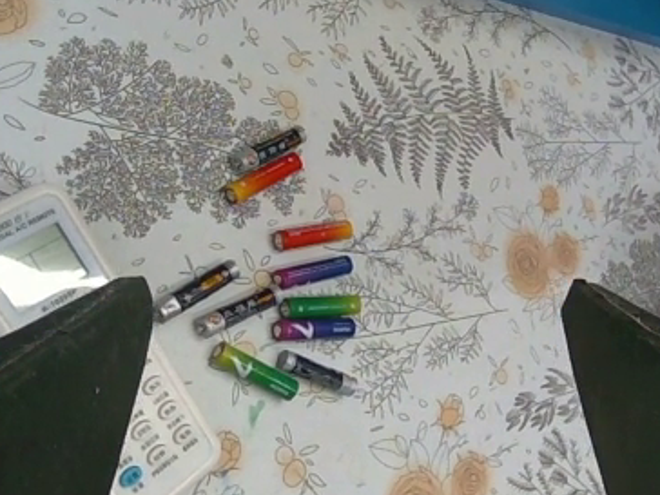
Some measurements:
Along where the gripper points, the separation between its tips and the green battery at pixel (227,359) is 7 cm.
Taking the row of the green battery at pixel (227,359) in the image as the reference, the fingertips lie above it.
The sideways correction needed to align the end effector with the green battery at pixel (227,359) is 6 cm to the left.
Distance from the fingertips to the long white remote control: 16 cm.
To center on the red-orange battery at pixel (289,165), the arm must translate left.
